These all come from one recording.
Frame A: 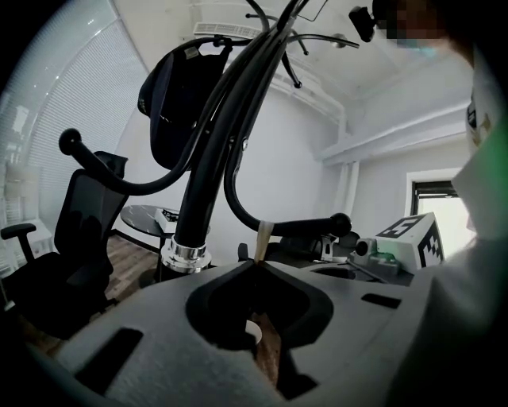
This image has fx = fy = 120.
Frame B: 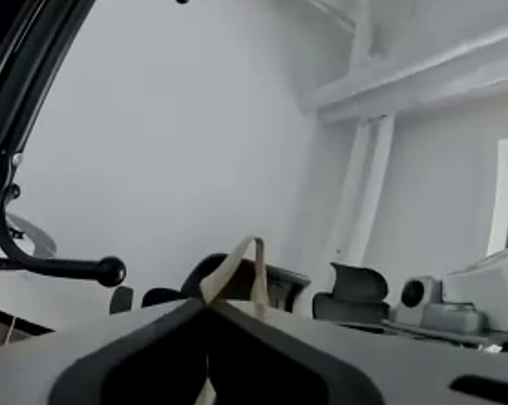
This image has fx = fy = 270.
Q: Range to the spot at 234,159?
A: It's 68.2 in away.
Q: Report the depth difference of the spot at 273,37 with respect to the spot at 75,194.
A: The spot at 273,37 sits 17.0 in further back.
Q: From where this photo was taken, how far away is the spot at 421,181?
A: 59.4 in, roughly.
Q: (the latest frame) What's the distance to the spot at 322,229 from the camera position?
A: Close to 79.4 in.
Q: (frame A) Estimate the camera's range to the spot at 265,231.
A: Approximately 4.3 in.
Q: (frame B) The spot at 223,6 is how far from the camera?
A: Depth: 64.6 in.
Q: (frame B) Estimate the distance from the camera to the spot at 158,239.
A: 61.6 in or so.
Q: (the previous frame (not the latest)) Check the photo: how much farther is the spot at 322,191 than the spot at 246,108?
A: Approximately 64.5 in.
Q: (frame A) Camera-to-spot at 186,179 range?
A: The camera is 55.8 in from the spot at 186,179.
